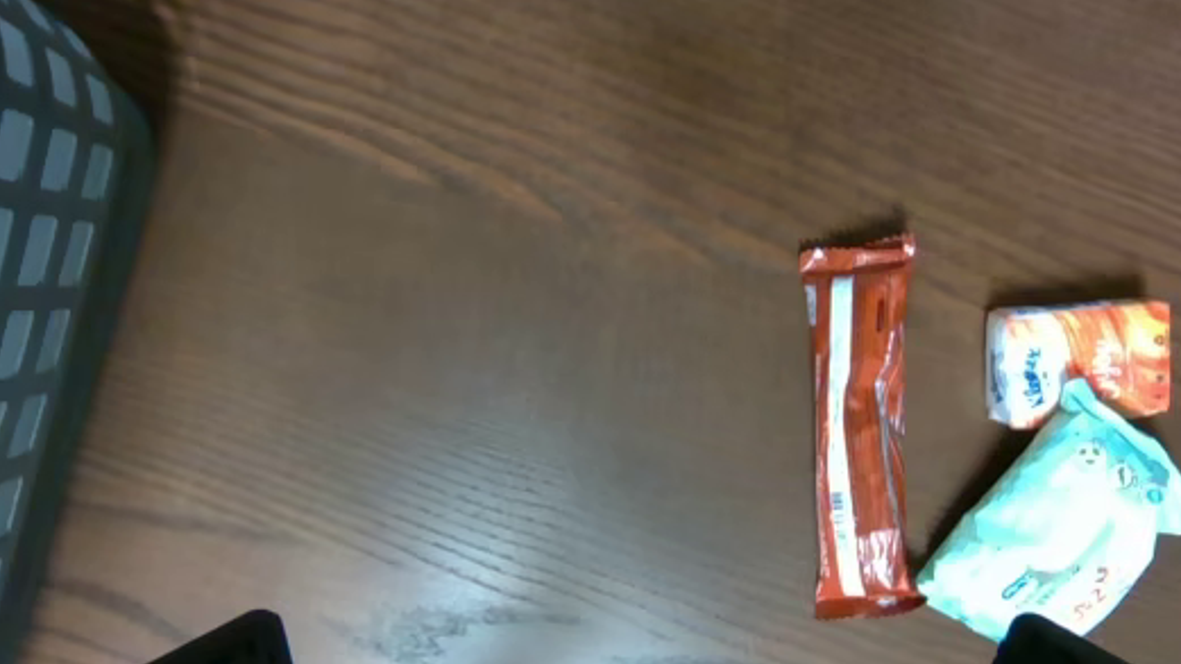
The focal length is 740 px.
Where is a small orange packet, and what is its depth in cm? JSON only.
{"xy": [1100, 343], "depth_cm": 32.6}
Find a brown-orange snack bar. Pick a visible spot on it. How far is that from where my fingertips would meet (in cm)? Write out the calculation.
Where the fingertips would meet: pixel (631, 654), depth: about 9.5 cm
Brown-orange snack bar: pixel (853, 277), depth: about 33.7 cm
Forward = object depth - fingertip depth = 33.7 - 9.5 = 24.2 cm
Right of the fingertips: about 9.9 cm
Down from the fingertips: about -8.7 cm
Straight-line distance = sqrt(forward^2 + right^2 + down^2) = sqrt(24.2^2 + 9.9^2 + (-8.7)^2) = 27.6 cm
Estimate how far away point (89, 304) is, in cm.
32.4
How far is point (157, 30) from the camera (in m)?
0.336
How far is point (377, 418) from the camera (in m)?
0.354
